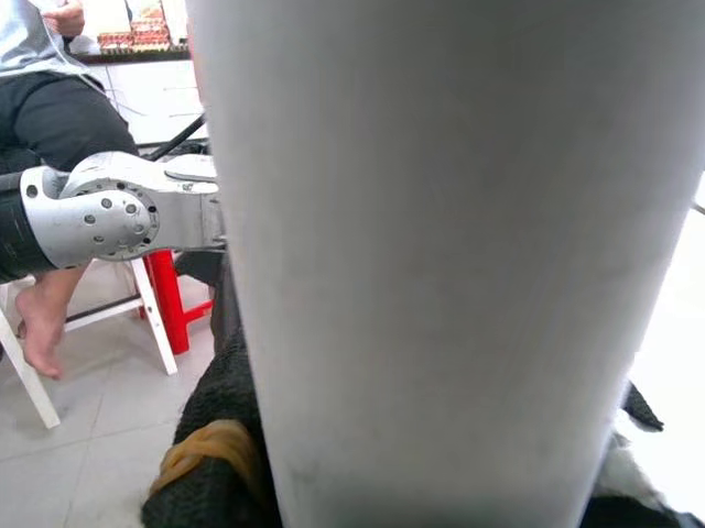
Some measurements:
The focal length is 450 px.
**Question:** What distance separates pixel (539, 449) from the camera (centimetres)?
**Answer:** ~6.3 centimeters

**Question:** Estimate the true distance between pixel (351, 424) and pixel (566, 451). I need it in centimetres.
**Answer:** ~3.2 centimeters

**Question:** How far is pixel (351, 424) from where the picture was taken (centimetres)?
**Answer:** ~6.1 centimeters

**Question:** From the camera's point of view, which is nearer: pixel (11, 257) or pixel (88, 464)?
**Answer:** pixel (11, 257)

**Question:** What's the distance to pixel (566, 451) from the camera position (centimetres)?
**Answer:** ~6.5 centimeters

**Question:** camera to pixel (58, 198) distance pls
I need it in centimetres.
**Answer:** ~23.3 centimeters

